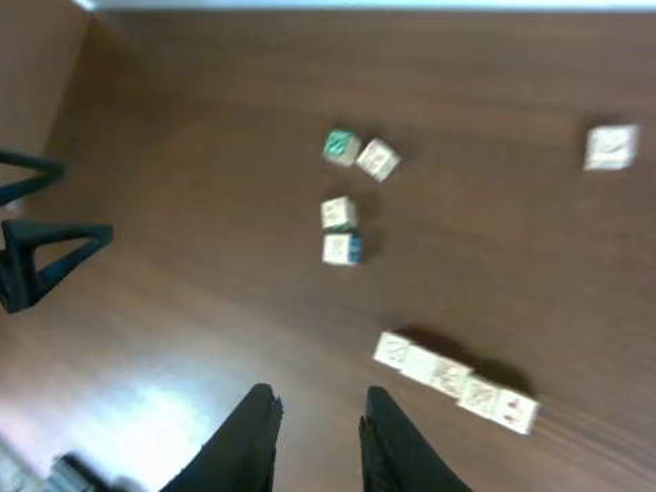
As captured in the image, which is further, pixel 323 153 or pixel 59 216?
pixel 59 216

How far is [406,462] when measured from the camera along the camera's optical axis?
0.205 feet

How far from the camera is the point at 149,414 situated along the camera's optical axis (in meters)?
0.61

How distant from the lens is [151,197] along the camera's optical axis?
0.70 m

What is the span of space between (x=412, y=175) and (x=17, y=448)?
2.550 feet

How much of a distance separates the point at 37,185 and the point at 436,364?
0.41m

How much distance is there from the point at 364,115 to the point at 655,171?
0.31 m

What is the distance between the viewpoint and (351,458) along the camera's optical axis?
18.86 inches

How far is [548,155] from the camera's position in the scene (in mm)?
453

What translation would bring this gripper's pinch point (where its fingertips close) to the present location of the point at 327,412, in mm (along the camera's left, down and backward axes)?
(-2, 153, -406)

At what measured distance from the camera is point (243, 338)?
0.57 metres

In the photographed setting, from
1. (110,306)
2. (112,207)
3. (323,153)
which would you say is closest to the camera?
(323,153)

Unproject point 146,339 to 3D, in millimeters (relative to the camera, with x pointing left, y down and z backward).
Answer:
(266, 137, -642)

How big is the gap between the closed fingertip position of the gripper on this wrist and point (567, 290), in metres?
0.40

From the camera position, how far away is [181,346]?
61.2 cm

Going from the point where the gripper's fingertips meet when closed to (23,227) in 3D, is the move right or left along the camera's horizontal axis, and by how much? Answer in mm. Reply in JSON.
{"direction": "left", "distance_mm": 205}

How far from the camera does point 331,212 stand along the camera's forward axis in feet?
1.69

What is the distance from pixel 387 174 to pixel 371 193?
0.098 feet

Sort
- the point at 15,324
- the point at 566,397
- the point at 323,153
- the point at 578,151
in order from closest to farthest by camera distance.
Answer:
1. the point at 566,397
2. the point at 578,151
3. the point at 323,153
4. the point at 15,324

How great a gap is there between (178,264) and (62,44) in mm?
551

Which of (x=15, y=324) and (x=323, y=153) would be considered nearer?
(x=323, y=153)

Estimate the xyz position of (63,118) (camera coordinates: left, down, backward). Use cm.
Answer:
(52.3, -25.3, -85.6)

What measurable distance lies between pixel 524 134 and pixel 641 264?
167 mm

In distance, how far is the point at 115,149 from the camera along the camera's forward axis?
2.499 ft

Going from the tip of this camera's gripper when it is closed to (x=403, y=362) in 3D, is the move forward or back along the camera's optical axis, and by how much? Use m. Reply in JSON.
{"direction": "forward", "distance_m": 0.350}

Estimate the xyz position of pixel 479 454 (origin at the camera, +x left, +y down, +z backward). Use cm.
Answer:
(-14.4, 20.0, -42.7)

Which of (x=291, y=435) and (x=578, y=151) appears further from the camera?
(x=291, y=435)
